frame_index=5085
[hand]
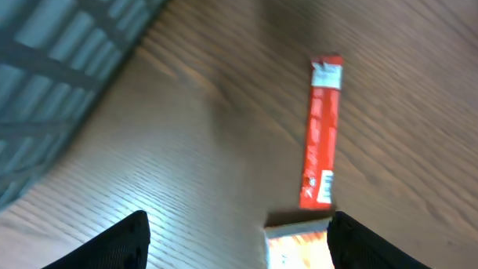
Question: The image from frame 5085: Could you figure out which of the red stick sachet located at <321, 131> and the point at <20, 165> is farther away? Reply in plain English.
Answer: Checking the red stick sachet located at <321, 131> against the point at <20, 165>, the farther from the camera turns out to be the red stick sachet located at <321, 131>.

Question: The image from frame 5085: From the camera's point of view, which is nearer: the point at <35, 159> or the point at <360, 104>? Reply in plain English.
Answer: Looking at the point at <35, 159> and the point at <360, 104>, the camera sits closer to the point at <35, 159>.

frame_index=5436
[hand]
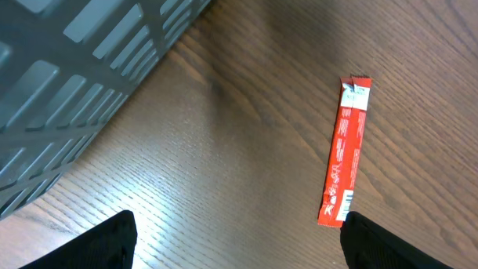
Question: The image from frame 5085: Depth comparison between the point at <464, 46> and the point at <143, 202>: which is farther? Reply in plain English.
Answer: Of the point at <464, 46> and the point at <143, 202>, the one with the larger depth is the point at <464, 46>.

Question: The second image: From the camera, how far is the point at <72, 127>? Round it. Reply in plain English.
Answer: The point at <72, 127> sits 15 cm from the camera.

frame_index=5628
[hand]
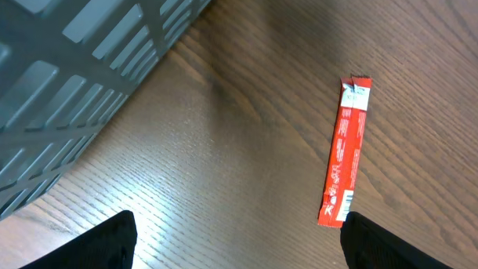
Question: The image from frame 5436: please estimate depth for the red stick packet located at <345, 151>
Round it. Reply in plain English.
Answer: The red stick packet located at <345, 151> appears at a camera distance of 26 cm.

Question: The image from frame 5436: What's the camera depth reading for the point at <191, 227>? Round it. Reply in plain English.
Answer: The z-distance from the camera to the point at <191, 227> is 25 cm.

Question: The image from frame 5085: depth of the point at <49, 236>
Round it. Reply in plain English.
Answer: From where the picture was taken, the point at <49, 236> is about 23 cm away.

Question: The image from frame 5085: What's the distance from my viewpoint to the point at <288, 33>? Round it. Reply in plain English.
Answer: The estimated depth of the point at <288, 33> from the camera is 26 cm.

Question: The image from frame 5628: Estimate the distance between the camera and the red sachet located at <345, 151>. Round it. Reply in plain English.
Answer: The depth of the red sachet located at <345, 151> is 26 cm.

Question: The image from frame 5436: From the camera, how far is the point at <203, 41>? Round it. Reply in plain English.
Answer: The camera sees the point at <203, 41> at a depth of 25 cm.

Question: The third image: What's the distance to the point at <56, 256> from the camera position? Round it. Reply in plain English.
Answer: The camera is separated from the point at <56, 256> by 6 cm.

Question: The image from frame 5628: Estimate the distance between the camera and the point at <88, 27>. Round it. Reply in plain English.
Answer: The image puts the point at <88, 27> at a depth of 9 cm.

